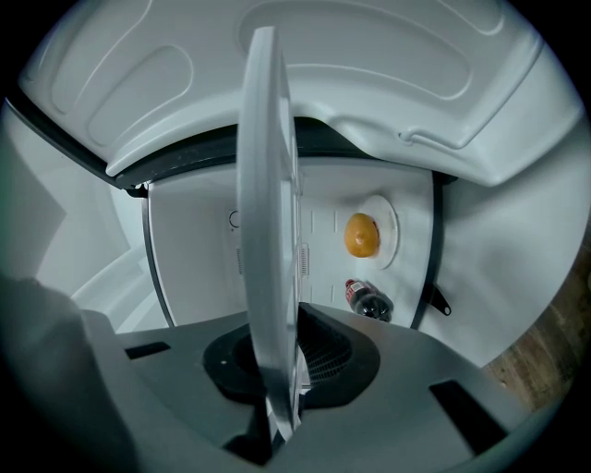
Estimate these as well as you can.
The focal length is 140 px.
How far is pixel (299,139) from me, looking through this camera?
9 centimeters, roughly.
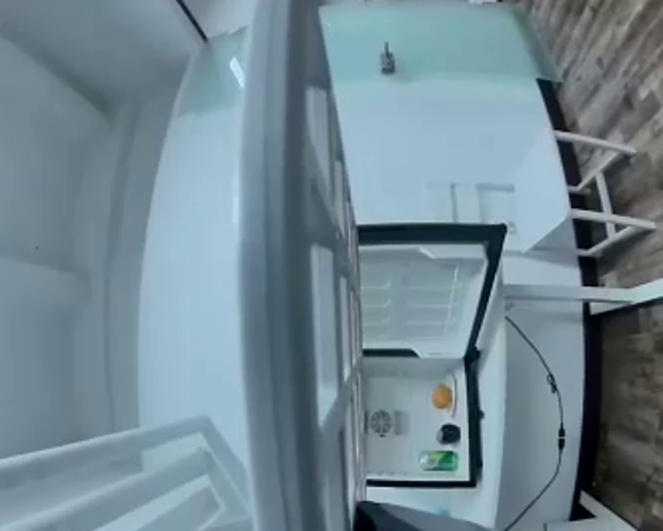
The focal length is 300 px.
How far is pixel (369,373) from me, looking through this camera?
102 centimeters, roughly.
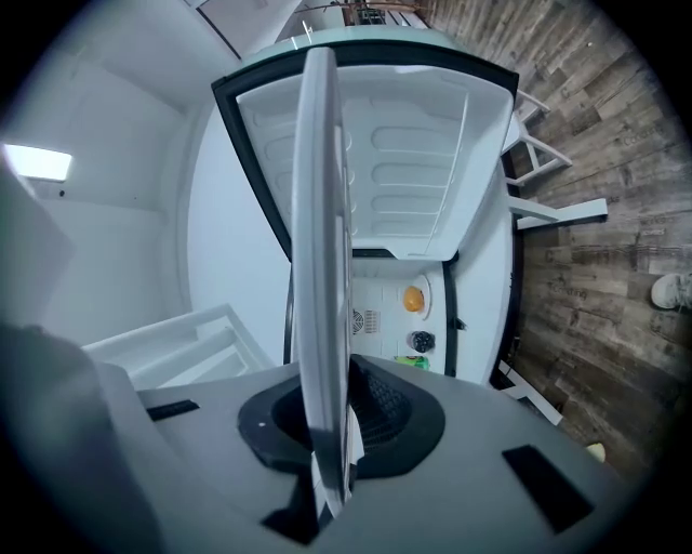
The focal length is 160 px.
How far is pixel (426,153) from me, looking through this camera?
20 centimeters, roughly.
